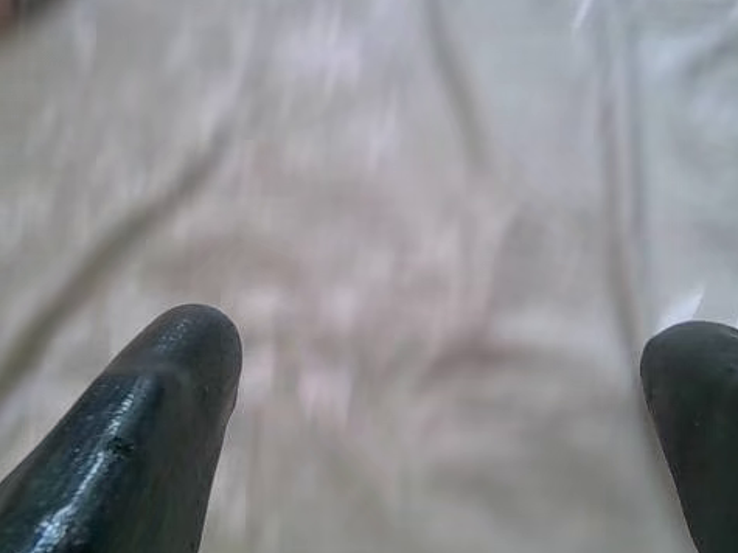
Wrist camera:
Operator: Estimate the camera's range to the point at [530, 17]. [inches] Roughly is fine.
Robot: 22 inches
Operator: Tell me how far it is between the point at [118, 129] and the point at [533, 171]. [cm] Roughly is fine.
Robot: 32 centimeters
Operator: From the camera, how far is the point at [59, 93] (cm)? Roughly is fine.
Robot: 53 centimeters
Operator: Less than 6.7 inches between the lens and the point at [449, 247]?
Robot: no
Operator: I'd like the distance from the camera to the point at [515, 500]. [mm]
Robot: 320 millimeters
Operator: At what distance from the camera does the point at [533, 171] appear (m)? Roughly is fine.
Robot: 0.45 meters
